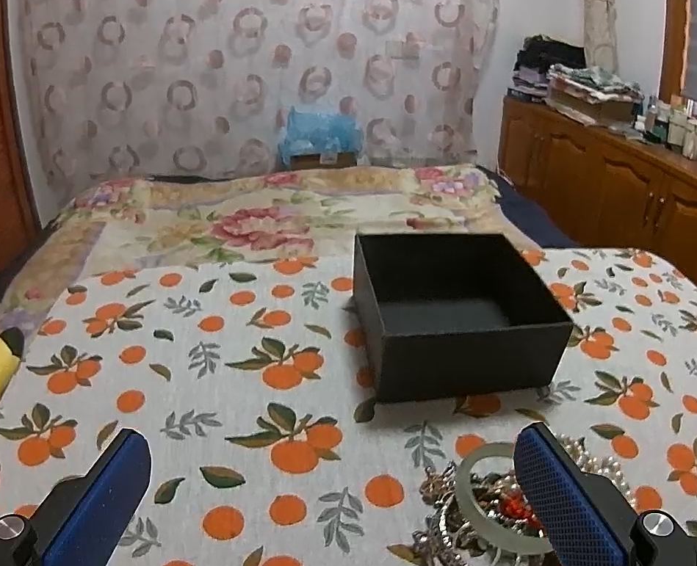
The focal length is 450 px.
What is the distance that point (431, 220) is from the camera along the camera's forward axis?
3.971 ft

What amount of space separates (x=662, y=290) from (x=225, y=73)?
1.977m

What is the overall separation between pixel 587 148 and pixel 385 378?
1767mm

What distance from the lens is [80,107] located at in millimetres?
1765

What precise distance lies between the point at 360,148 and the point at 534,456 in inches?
85.56

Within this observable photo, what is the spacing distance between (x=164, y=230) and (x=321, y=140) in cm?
108.4

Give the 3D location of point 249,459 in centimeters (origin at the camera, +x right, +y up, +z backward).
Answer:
(-5.6, -10.0, -23.9)

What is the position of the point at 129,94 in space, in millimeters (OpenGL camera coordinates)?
(-1009, 894, -1800)

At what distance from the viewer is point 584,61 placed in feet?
6.011

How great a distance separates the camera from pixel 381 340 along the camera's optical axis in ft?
0.835

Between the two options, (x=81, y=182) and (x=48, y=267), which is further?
(x=81, y=182)

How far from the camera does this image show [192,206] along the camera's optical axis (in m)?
1.304

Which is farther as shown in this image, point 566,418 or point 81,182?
point 81,182

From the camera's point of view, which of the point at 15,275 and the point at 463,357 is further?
the point at 15,275

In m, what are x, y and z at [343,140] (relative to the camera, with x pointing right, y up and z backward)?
(-0.021, 0.660, -2.022)

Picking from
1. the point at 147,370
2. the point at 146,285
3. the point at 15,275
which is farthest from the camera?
the point at 15,275

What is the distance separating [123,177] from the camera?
1990 millimetres

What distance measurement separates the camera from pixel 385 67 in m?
2.001

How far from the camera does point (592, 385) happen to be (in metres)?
0.294

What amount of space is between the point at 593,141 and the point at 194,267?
1.726 meters

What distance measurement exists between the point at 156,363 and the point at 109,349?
4.8cm

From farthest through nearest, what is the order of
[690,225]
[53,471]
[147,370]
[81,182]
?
1. [81,182]
2. [690,225]
3. [147,370]
4. [53,471]

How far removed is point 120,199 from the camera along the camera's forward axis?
1.256 meters
